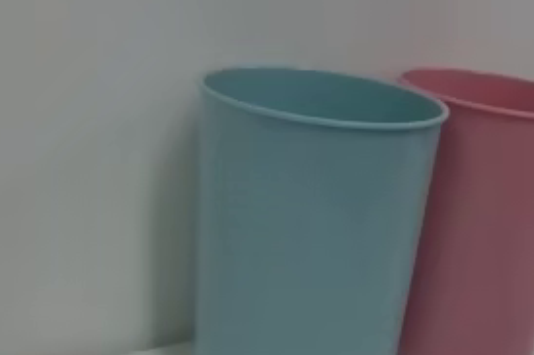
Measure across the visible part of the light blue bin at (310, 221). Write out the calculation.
Actual size: about 14.0 cm
Edges: (197, 249), (414, 254)
Apparent size = sqrt((414 - 197)^2 + (254 - 249)^2) = 217 px
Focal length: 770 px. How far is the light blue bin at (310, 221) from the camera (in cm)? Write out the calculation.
Depth = focal length * actual size / apparent size = 770 * 14.0 / 217 = 49.7 cm
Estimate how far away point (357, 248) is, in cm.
46.8
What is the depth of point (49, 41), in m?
0.475
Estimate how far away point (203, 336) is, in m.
0.520
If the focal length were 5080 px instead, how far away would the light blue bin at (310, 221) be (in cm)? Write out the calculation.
Depth = focal length * actual size / apparent size = 5080 * 14.0 / 217 = 327.7 cm
